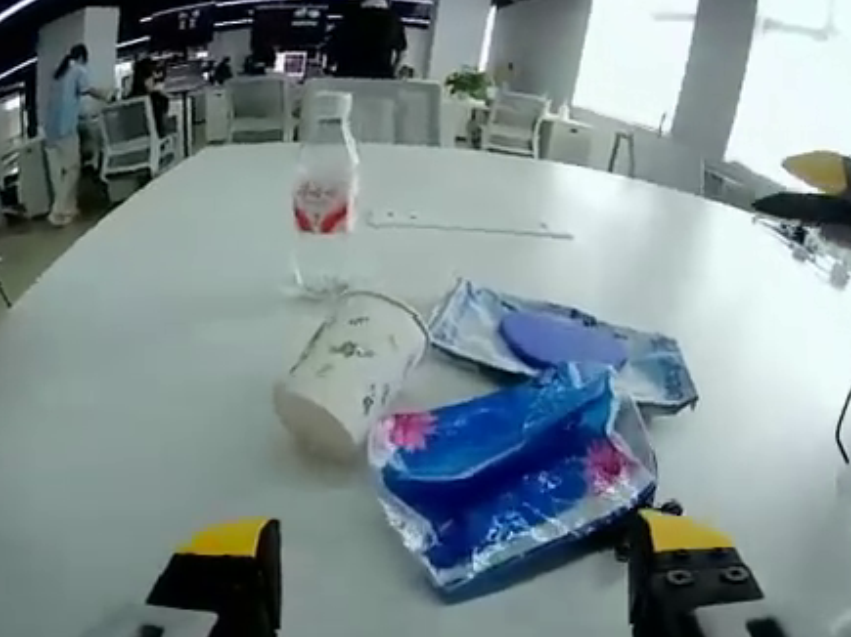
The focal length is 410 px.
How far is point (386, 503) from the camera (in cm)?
17.9
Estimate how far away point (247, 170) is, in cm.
68.9
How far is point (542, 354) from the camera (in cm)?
30.6
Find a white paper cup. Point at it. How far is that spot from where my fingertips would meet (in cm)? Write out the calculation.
Where the fingertips would meet: at (446, 499), depth ≈ 12.4 cm
White paper cup: at (357, 362), depth ≈ 20.7 cm
Forward = object depth - fingertip depth = 20.7 - 12.4 = 8.3 cm
Right of the fingertips ≈ -4.7 cm
Down from the fingertips ≈ -3.9 cm
Straight-line distance = √(forward² + right² + down²) = √(8.3² + (-4.7)² + (-3.9)²) = 10.3 cm
